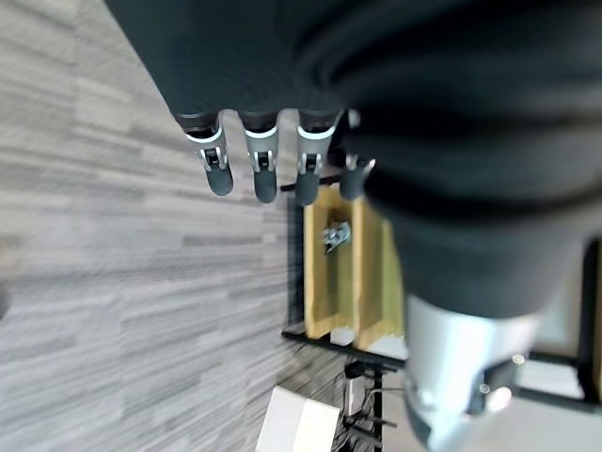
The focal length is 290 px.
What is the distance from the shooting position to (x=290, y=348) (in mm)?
1066

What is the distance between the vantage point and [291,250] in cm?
106.3

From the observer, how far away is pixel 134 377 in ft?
2.033

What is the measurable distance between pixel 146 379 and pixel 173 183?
0.443 m

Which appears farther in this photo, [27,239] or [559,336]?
[559,336]

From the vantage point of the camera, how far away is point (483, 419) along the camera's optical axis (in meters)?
0.075

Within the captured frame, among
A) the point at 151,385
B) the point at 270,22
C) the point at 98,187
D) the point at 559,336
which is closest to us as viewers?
the point at 270,22

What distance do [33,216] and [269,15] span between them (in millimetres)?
619

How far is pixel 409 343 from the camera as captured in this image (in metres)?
0.078

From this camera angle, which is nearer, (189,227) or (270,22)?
(270,22)

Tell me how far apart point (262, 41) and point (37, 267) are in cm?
61.9

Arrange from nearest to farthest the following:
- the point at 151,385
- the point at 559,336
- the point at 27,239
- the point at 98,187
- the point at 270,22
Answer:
the point at 270,22 → the point at 27,239 → the point at 98,187 → the point at 151,385 → the point at 559,336

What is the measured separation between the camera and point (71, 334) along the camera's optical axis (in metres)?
0.526

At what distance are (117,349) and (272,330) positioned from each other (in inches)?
18.90

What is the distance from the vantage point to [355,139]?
0.067m

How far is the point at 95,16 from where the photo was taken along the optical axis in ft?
1.781

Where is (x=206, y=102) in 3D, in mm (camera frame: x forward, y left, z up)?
(86, 30, 42)

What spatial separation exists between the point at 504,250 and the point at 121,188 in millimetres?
691

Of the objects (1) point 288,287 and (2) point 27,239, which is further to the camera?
(1) point 288,287

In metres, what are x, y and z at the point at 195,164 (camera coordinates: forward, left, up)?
(0.732, 0.284, 0.197)

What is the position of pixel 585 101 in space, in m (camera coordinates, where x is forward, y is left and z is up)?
(0.041, -0.039, 0.020)

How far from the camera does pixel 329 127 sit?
120mm

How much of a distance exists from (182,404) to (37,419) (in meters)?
0.289
